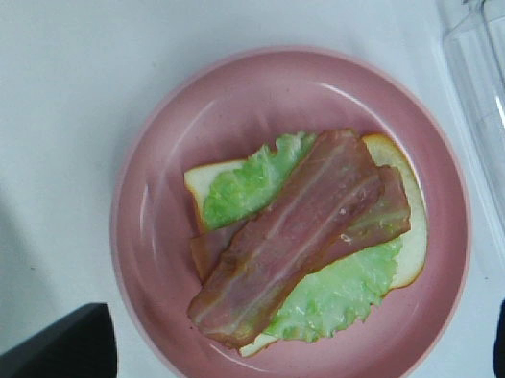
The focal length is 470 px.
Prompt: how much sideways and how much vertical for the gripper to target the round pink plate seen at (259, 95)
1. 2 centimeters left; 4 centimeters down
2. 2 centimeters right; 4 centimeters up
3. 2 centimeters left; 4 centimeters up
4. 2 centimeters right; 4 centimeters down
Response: 3. 2 centimeters left; 4 centimeters up

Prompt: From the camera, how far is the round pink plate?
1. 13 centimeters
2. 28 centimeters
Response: 2. 28 centimeters

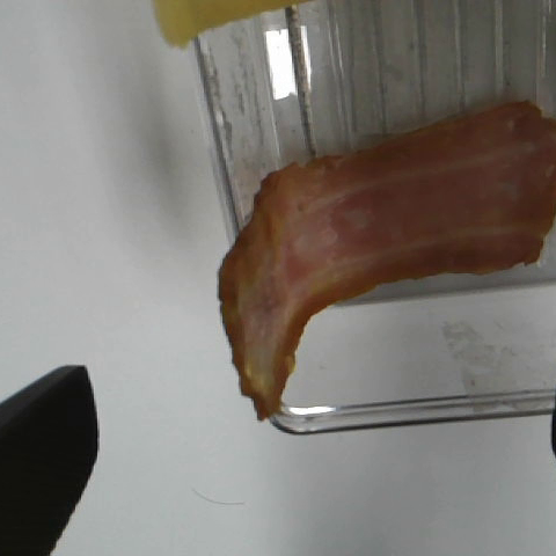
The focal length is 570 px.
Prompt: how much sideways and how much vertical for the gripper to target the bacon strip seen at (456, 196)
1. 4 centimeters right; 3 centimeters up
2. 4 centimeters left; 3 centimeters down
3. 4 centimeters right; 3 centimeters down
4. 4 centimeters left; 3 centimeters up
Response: 1. 4 centimeters right; 3 centimeters up

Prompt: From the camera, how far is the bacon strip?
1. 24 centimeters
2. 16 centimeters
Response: 2. 16 centimeters

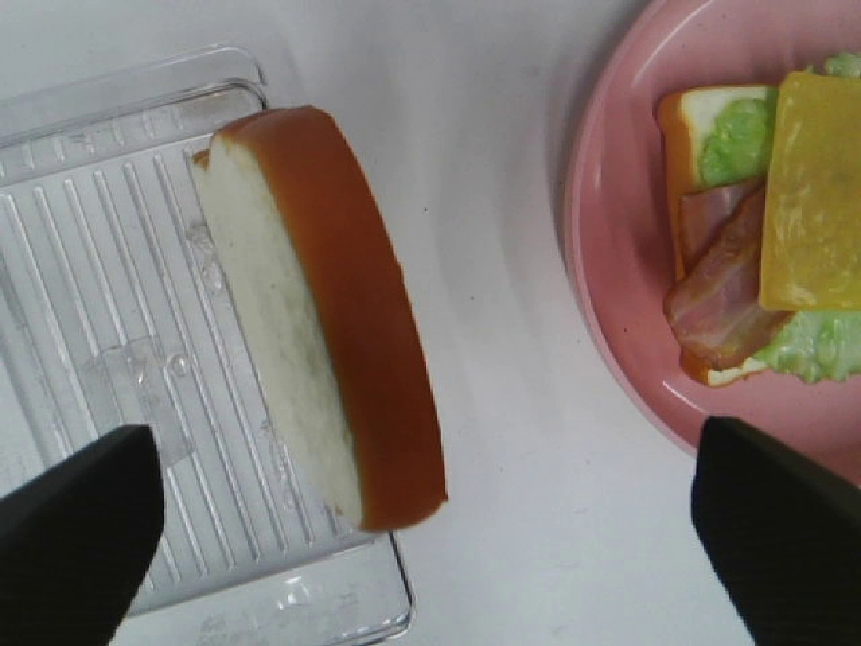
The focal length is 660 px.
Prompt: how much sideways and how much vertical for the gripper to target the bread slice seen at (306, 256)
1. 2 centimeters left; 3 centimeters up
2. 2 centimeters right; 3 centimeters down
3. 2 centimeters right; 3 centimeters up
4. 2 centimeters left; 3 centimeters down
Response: 1. 2 centimeters left; 3 centimeters up

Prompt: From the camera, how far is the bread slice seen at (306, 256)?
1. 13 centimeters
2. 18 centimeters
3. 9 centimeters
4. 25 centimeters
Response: 1. 13 centimeters

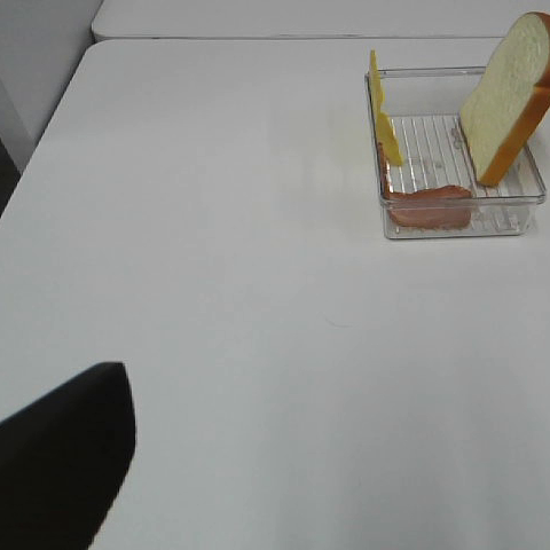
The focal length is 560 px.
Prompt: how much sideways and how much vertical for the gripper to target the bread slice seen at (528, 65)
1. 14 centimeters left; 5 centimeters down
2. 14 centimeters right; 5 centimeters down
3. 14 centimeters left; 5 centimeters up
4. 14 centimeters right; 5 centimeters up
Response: 4. 14 centimeters right; 5 centimeters up

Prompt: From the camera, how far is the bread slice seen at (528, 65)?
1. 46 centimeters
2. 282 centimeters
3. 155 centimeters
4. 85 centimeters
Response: 1. 46 centimeters

